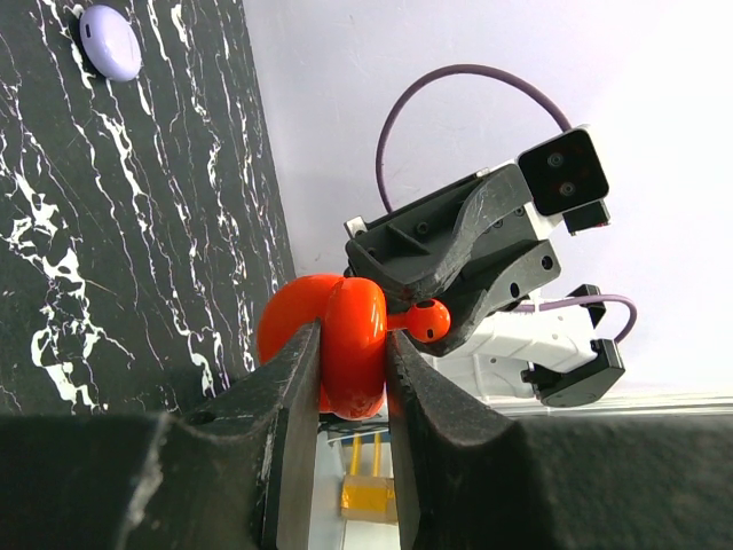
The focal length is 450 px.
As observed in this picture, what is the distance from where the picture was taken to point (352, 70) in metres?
0.706

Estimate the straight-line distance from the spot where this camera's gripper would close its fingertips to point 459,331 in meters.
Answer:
0.042

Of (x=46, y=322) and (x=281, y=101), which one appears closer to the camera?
(x=46, y=322)

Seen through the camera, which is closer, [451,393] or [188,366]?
[451,393]

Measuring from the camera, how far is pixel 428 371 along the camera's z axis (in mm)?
100

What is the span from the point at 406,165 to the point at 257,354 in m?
0.397

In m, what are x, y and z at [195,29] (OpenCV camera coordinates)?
(-0.179, -0.273, 0.488)

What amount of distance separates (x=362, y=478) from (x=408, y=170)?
70.7 centimetres

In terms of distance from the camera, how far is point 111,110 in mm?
332

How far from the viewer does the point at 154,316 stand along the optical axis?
0.363 metres

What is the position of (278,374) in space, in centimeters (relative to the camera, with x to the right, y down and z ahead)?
(-1.7, 2.1, 9.8)

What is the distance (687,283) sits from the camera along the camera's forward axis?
0.783 metres

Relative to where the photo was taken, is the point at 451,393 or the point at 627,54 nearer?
the point at 451,393

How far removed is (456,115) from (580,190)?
511mm

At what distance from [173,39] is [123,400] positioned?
0.345 m

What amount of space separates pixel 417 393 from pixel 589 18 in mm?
757

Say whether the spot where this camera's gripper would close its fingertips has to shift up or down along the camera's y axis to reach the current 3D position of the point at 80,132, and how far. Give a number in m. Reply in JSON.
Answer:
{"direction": "up", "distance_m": 0.117}

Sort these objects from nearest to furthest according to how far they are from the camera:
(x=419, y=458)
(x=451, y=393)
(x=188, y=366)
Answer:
(x=419, y=458)
(x=451, y=393)
(x=188, y=366)

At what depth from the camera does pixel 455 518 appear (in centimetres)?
5.5

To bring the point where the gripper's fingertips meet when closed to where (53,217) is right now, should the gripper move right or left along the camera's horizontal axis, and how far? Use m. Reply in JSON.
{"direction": "left", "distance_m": 0.183}

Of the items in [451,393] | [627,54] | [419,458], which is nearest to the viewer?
[419,458]

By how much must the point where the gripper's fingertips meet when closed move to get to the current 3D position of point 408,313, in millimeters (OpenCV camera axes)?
(20, -6, 10)

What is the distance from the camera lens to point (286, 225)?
0.814 m

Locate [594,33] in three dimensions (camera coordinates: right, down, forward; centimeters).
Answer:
(34.7, -35.8, 64.9)

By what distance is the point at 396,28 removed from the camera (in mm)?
678

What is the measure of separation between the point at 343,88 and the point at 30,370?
61.1 cm

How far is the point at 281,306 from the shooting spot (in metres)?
0.152
